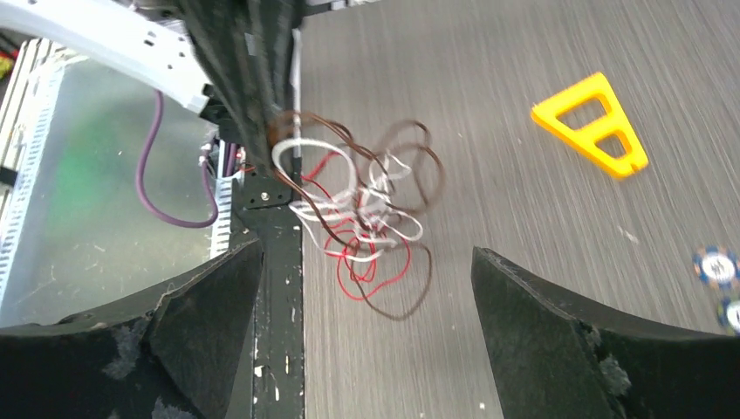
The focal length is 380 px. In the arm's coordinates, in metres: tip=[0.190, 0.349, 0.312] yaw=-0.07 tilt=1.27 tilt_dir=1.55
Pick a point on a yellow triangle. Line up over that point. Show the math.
Yellow triangle: at (589, 89)
Spot straight below the gripper: (419, 324)
Gap right in the image ≈ 0.222 m
Gap up in the image ≈ 0.268 m
Image right, in the arm's axes = (cos(yaw), sin(yaw)) = (cos(-0.07), sin(-0.07)) = (0.998, -0.070)
Image up, in the arm's axes = (-sin(yaw), cos(yaw)) = (0.070, 0.998)
Move = gap right · image right + gap up · image up = 0.222 · (0.998, -0.070) + 0.268 · (0.070, 0.998) = (0.240, 0.252) m
Target = tip + move = (0.190, 0.349) + (0.240, 0.252) = (0.430, 0.601) m
Distance to move = √(0.240² + 0.252²) = 0.348 m
Lined up before the move (within 0.02 m)? 0.348 ≥ 0.02, so no
